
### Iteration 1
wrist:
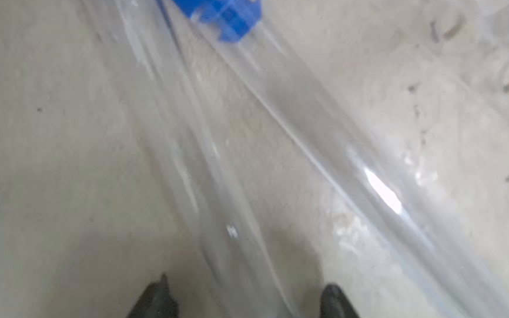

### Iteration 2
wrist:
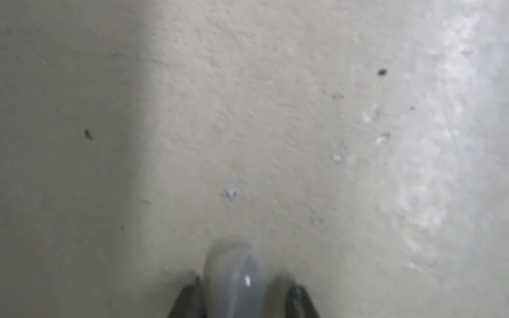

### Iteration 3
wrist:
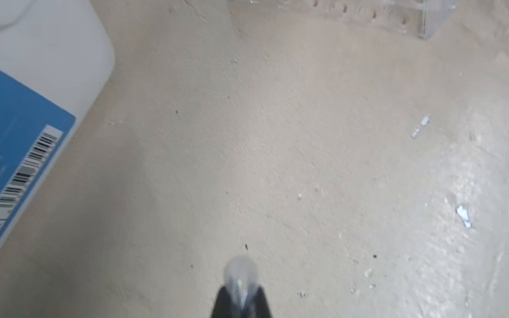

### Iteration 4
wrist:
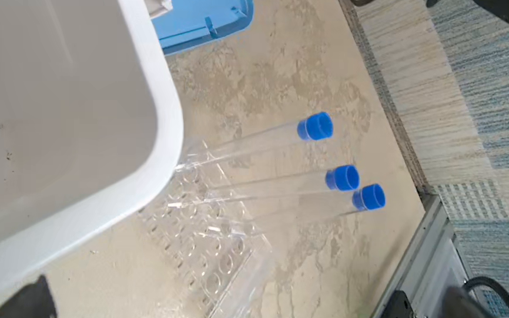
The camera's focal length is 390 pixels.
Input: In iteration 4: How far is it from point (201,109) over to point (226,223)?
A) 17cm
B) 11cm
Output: B)
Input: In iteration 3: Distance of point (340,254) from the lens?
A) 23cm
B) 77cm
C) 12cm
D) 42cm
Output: A)
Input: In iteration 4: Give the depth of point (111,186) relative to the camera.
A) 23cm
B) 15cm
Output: B)
